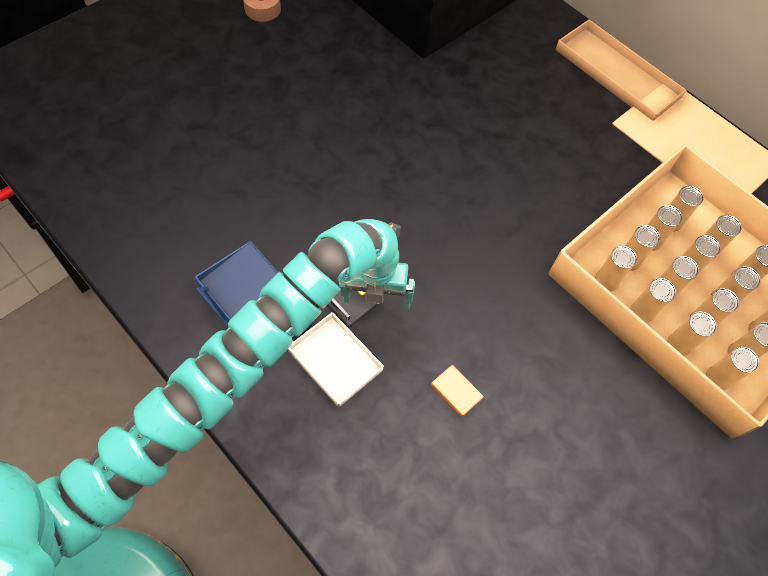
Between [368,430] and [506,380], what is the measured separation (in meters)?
0.300

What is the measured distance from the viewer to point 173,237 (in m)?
1.498

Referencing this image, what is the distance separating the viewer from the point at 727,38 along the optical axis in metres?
2.026

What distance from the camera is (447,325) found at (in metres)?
1.440

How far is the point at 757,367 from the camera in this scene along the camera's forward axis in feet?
4.311

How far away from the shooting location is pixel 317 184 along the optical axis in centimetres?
158.7

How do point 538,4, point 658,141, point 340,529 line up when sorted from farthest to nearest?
point 538,4, point 658,141, point 340,529

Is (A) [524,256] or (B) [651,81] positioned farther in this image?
(B) [651,81]

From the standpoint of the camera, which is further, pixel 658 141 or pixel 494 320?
pixel 658 141

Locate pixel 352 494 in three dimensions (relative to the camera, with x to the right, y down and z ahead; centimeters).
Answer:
(-5.8, 38.3, 126.7)

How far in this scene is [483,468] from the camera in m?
1.305

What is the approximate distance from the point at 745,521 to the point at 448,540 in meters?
0.567

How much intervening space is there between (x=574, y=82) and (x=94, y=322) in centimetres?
169.5

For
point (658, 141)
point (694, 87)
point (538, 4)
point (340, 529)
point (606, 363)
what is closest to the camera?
point (340, 529)

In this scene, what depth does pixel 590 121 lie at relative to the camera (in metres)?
1.729

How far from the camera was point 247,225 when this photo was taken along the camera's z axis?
5.000 ft

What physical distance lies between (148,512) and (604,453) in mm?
1376

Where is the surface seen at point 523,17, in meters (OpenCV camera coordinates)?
(0.386, -0.749, 1.891)

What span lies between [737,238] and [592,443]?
0.632 m

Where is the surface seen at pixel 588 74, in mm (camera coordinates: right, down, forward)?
(539, -563, 1801)

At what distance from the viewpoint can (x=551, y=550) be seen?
4.078ft

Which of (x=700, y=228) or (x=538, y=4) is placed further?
(x=538, y=4)

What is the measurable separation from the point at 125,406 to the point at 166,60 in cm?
108.8
